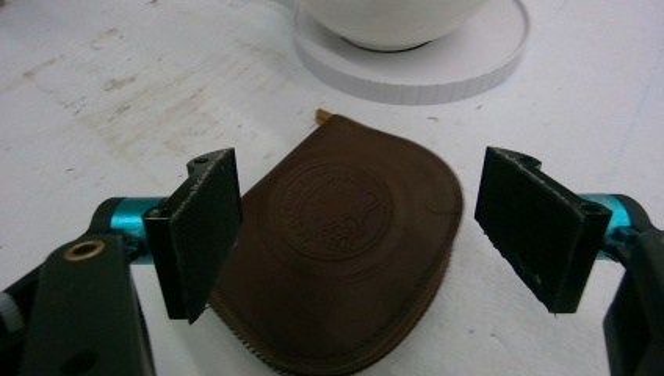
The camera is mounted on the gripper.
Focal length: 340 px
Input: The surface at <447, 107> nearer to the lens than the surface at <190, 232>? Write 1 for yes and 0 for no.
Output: 0
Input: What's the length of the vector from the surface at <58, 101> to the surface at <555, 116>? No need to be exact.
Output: ~13 inches.
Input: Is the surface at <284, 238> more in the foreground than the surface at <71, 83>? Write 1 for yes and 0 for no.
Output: 1
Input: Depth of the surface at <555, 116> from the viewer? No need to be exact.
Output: ~8 inches.
